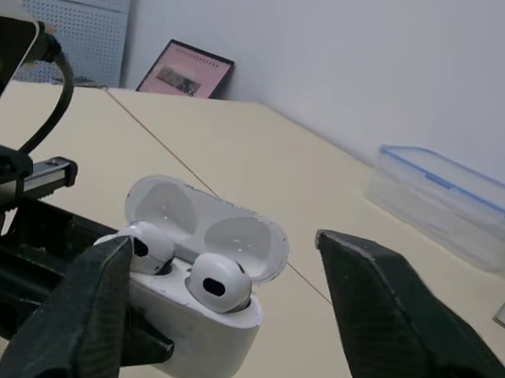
Measured across, the white earbud near (219, 283) comes to 17 millimetres.
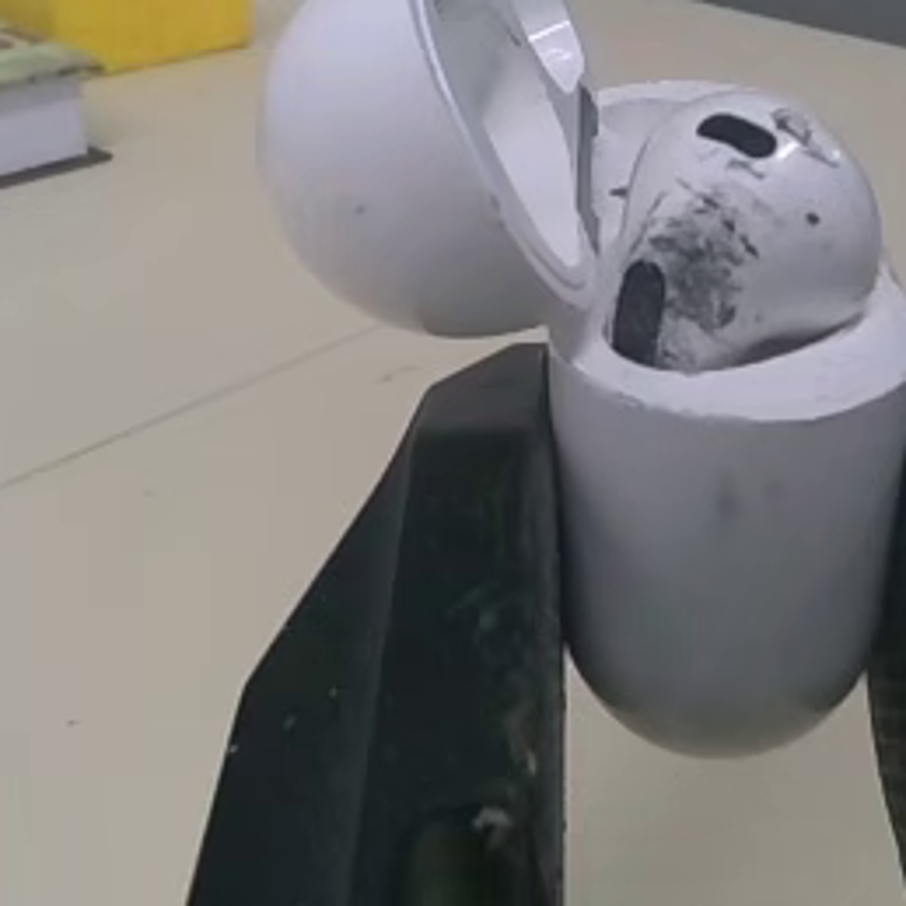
Measured across, the earbud near (750, 246) comes to 14 millimetres.
